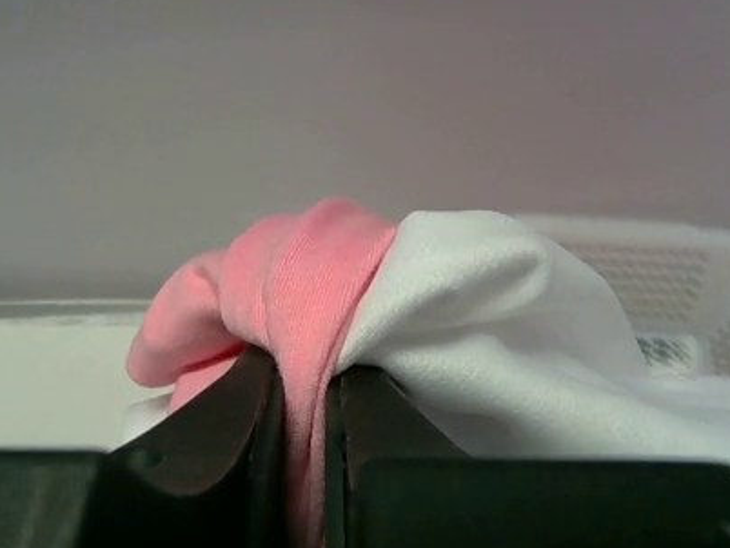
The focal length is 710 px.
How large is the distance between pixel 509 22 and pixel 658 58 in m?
0.099

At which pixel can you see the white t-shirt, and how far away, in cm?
[493, 300], 11.7 cm

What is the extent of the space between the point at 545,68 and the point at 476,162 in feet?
0.318

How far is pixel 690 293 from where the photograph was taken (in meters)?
0.602

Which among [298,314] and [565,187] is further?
[565,187]

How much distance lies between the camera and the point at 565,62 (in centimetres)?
45.0

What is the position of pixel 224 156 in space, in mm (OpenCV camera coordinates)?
(-109, -91, 543)

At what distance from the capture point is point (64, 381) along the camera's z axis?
0.672 metres

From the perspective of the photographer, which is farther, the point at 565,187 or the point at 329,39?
the point at 565,187

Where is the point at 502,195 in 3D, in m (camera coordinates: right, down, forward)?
(0.108, -0.063, 0.562)

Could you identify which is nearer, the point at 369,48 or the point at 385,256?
the point at 385,256

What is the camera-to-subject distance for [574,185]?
546 millimetres

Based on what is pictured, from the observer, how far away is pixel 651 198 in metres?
0.553

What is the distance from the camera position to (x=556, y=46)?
441 mm

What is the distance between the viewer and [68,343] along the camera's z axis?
0.695 meters

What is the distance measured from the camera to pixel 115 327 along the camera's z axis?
0.699 meters

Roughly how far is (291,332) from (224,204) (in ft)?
1.626

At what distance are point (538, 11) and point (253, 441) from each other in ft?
1.311

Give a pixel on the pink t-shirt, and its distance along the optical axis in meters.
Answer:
[293,282], 0.116 meters
